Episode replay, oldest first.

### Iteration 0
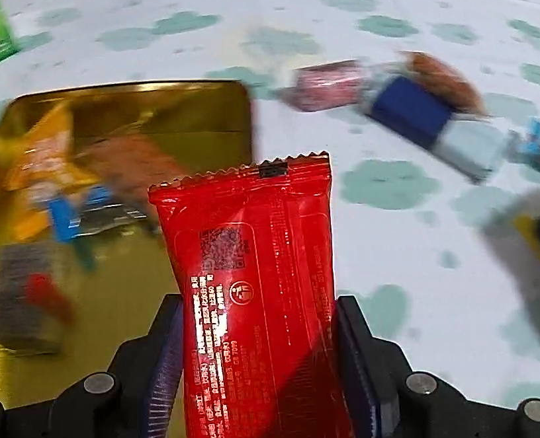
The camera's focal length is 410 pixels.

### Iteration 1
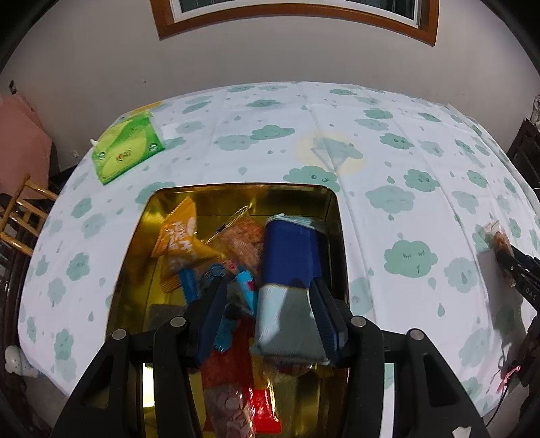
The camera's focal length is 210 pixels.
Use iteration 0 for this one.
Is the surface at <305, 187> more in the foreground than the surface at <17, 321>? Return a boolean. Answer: True
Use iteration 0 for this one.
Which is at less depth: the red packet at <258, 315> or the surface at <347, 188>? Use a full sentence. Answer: Of the red packet at <258, 315> and the surface at <347, 188>, the camera is closer to the red packet at <258, 315>.
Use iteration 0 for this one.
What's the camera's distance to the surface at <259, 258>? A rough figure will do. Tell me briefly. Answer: The surface at <259, 258> is at a depth of 12 centimetres.
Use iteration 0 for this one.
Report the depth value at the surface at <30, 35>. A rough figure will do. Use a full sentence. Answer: Relative to the camera, the surface at <30, 35> sits at a depth of 37 centimetres.
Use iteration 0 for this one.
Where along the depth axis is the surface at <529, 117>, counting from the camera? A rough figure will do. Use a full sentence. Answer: As far as I can tell, the surface at <529, 117> is 33 centimetres from the camera.
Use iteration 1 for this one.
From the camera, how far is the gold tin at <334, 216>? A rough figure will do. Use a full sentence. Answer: The camera sees the gold tin at <334, 216> at a depth of 16 centimetres.
